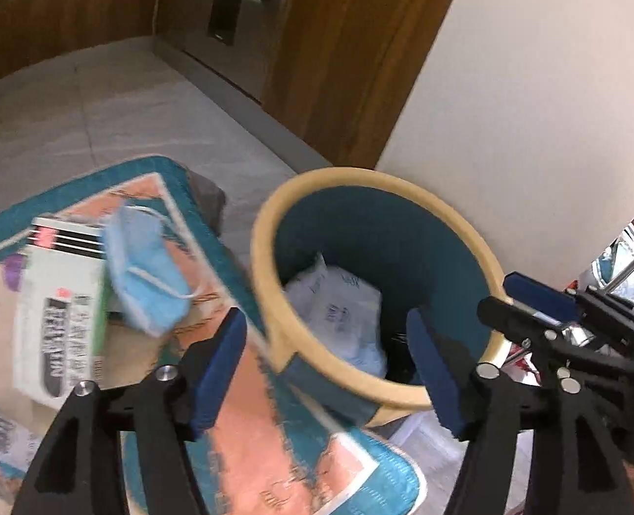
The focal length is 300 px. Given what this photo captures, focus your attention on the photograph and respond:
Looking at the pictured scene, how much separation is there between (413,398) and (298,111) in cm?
62.0

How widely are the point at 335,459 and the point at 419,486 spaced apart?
8.7 centimetres

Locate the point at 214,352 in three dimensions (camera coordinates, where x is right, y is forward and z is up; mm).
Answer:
(-32, 87, -30)

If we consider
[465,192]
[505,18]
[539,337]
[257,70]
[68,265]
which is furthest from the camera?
[257,70]

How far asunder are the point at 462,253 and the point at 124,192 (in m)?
0.367

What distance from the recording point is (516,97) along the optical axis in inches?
9.19

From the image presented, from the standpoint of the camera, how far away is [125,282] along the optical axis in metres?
0.155

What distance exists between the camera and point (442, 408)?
0.074 meters

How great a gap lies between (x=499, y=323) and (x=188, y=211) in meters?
0.261

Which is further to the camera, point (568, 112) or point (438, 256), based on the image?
point (438, 256)

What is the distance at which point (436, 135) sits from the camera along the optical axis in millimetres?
326

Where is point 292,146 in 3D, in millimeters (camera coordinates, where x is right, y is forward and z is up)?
(-59, 686, 264)

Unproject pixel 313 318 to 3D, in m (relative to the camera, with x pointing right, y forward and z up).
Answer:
(-0.004, 0.314, -0.064)

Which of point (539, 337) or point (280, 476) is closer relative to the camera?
point (539, 337)

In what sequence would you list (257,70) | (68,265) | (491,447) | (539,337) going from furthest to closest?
(257,70), (68,265), (539,337), (491,447)

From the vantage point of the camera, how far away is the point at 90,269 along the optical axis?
0.149 metres

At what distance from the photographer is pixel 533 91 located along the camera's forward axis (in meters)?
0.216

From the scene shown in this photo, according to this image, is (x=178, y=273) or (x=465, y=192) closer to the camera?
(x=178, y=273)

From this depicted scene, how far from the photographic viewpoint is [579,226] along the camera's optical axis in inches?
9.24

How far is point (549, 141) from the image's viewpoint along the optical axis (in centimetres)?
22.8

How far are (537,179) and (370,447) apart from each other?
0.305 m

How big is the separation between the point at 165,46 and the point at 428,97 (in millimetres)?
1321

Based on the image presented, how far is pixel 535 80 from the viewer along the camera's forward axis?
0.683 ft
